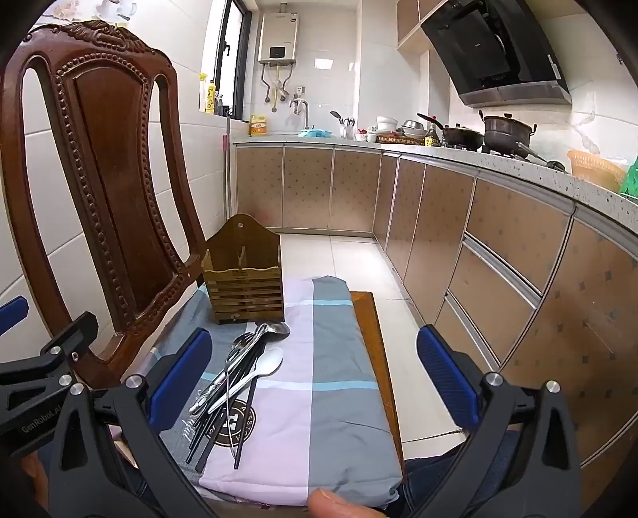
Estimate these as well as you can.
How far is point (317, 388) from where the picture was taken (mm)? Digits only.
339
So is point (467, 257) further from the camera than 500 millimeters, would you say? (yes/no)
yes
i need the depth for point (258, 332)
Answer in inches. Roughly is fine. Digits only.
16
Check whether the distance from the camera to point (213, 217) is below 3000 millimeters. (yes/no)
yes
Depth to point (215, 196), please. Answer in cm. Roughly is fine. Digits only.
145
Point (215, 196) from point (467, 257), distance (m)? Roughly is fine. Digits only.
1.43
